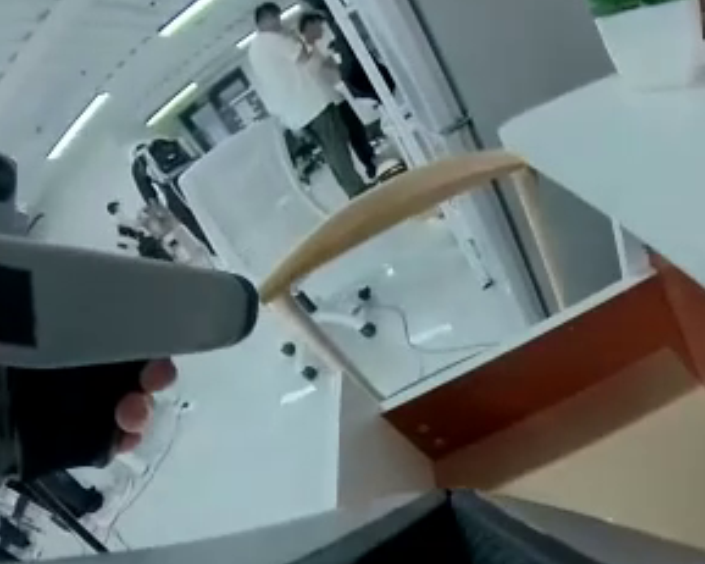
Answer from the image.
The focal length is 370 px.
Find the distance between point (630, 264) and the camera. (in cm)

Maybe 25 centimeters.

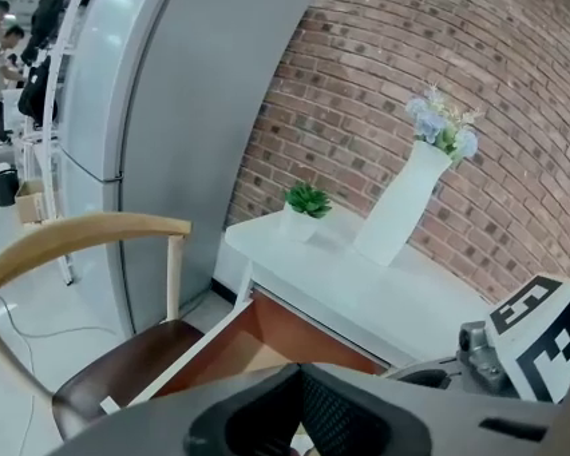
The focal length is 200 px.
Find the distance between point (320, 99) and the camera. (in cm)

Maybe 74 centimeters.

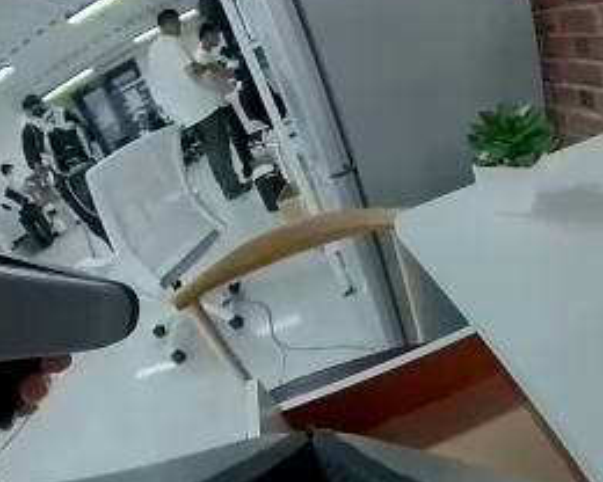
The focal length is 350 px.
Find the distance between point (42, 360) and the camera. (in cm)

Maybe 13 centimeters.

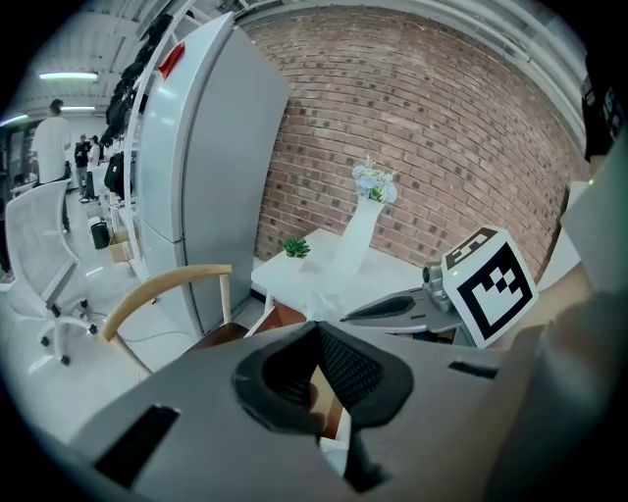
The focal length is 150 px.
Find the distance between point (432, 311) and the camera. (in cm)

Maybe 11 centimeters.

